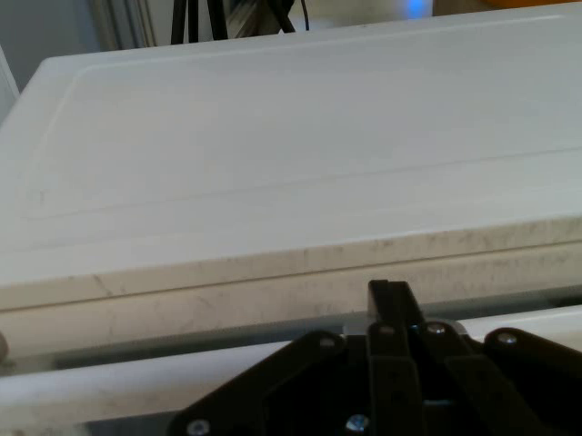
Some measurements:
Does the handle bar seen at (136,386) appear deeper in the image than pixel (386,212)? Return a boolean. false
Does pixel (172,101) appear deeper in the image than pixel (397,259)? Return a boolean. true
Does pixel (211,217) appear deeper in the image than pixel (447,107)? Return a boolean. false
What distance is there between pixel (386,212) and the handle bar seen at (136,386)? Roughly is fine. Straight line: 0.14 m.
